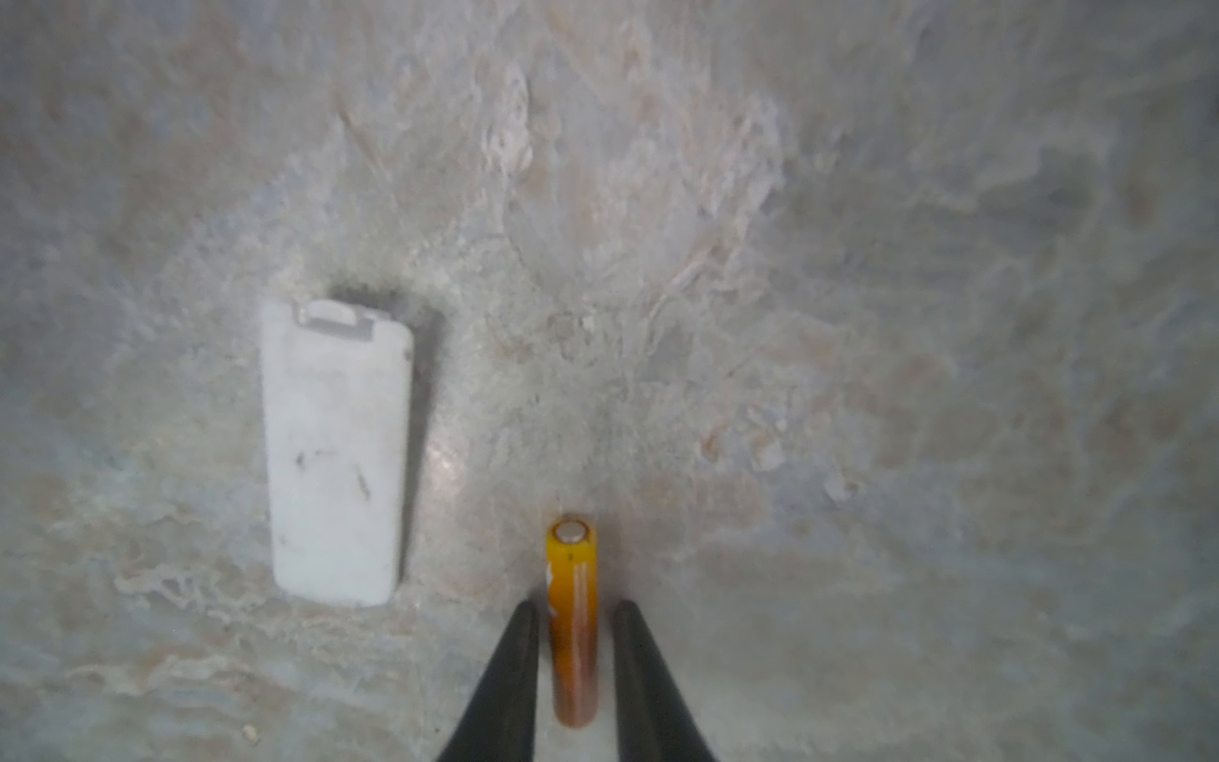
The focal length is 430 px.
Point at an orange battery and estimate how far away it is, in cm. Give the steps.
Position in the image: (573, 535)
Edge pixels: (571, 518), (574, 726)
Span in pixels = √((574 - 571)² + (726 - 518)²) = 208 px
Physical span ≈ 4.5 cm
Depth = focal length · physical span / span in pixels = 430 · 4.5 / 208 = 9.3 cm
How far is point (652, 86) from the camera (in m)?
0.069
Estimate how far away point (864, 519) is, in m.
0.089
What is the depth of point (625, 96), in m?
0.069
